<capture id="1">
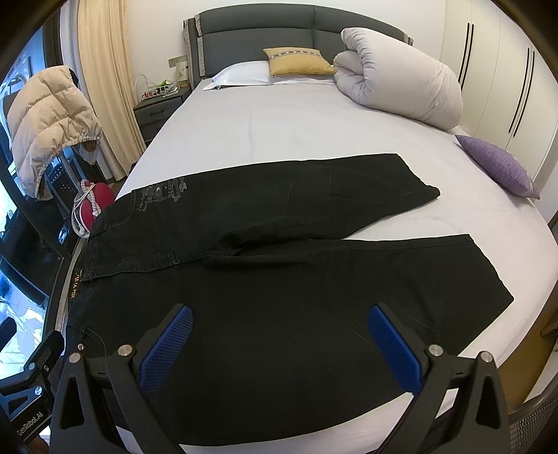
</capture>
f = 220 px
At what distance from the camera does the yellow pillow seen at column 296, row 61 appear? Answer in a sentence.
I'd say 93 centimetres.
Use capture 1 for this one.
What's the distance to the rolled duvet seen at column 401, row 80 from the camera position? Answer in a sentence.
That's 62 centimetres.
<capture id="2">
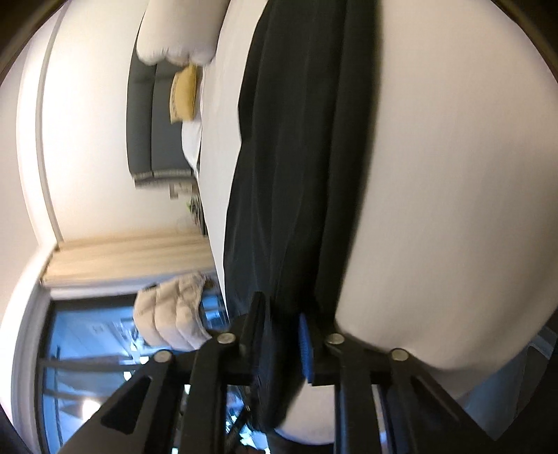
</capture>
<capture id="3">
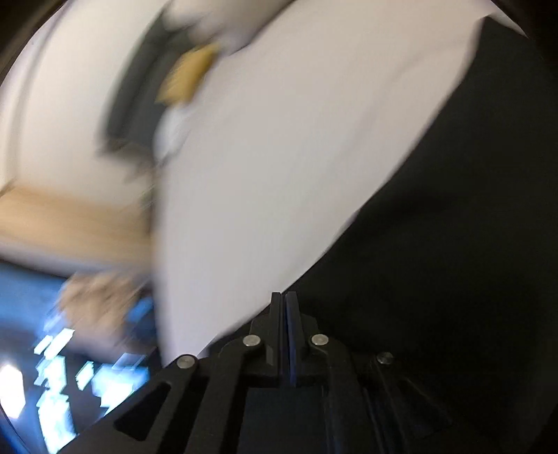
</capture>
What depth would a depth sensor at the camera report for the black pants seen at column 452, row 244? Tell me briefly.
Maybe 9 centimetres.
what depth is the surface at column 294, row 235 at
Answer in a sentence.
It's 19 centimetres away.
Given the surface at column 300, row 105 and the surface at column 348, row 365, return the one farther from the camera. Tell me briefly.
Probably the surface at column 300, row 105.
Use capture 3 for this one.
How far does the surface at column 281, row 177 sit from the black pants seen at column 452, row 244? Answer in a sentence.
I get 18 centimetres.
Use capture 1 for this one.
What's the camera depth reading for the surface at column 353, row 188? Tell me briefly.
Somewhere near 37 centimetres.
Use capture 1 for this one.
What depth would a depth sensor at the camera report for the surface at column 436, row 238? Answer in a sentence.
That's 31 centimetres.
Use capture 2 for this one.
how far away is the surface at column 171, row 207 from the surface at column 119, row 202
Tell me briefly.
Straight line: 64 centimetres.
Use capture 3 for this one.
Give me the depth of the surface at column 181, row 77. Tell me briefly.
Maybe 85 centimetres.
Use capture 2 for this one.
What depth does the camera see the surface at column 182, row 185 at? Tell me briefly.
197 centimetres.
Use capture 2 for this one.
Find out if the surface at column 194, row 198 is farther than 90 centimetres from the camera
Yes.
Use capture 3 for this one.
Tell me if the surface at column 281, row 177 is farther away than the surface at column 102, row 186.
No.
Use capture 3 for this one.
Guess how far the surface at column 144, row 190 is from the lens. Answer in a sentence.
The camera is 173 centimetres from the surface at column 144, row 190.
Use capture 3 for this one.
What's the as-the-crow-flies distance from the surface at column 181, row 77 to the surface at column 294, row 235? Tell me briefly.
roughly 129 centimetres
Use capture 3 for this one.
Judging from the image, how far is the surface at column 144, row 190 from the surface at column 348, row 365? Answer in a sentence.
My estimate is 222 centimetres.
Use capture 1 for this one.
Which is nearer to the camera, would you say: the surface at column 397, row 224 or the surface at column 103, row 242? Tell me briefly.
Closer: the surface at column 103, row 242
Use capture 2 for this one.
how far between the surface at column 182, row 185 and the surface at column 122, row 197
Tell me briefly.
74 centimetres or so.
